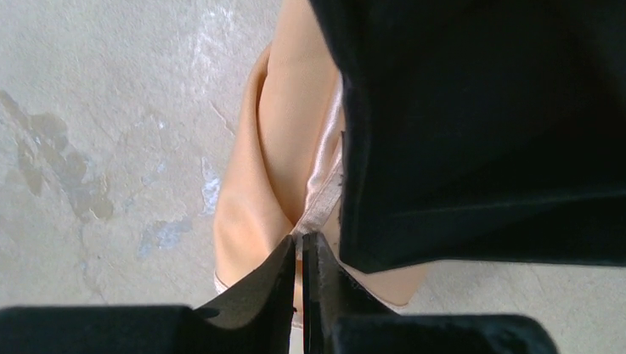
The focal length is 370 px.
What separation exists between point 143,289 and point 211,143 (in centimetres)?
10.2

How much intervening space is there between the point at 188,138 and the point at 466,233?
0.411 feet

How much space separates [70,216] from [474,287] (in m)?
0.207

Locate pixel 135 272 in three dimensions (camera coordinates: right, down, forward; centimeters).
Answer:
(-9.7, 5.2, 20.1)

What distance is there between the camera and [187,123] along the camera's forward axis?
16.1cm

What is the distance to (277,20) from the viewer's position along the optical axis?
0.137m

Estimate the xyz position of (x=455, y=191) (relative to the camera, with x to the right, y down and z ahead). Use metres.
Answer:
(0.028, 0.003, 0.071)

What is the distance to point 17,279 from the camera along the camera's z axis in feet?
0.718

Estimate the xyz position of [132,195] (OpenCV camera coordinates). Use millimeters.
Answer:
(-88, 9, 181)

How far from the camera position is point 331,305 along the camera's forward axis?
0.078m

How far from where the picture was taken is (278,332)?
0.085 metres

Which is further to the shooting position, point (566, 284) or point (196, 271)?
point (196, 271)

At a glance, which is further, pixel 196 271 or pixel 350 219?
pixel 196 271

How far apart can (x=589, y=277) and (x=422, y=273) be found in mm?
73

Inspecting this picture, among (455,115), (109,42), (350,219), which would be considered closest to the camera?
(455,115)

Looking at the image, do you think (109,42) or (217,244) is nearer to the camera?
(109,42)

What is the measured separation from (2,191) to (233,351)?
0.211m

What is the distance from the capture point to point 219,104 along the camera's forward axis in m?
0.155

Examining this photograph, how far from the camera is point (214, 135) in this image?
0.529 ft

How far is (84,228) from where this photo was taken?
19.5 centimetres

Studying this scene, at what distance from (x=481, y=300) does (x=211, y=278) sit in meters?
0.137

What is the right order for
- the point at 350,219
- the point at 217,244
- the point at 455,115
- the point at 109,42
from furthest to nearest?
1. the point at 217,244
2. the point at 109,42
3. the point at 350,219
4. the point at 455,115

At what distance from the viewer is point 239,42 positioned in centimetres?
14.3
